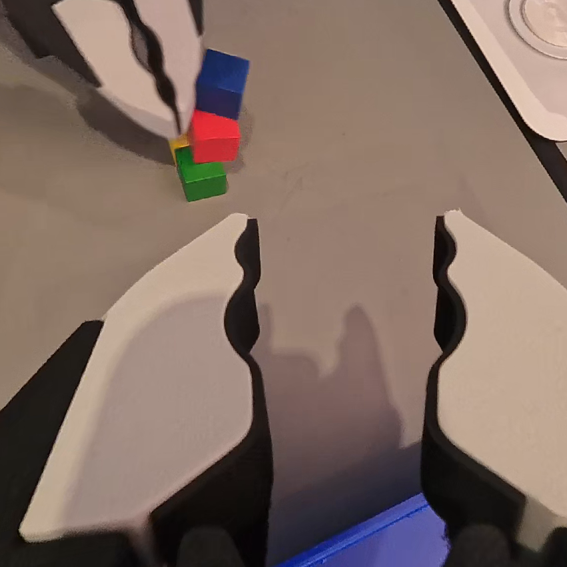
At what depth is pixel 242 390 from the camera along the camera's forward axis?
8.2 centimetres

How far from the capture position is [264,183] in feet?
1.188

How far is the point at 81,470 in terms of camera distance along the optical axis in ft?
0.244

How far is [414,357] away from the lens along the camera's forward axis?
0.332 metres

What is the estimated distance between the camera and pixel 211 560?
0.062 meters

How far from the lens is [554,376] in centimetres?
7.8

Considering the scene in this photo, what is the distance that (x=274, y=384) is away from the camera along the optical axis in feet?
1.049

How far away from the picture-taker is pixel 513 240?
36.8 centimetres
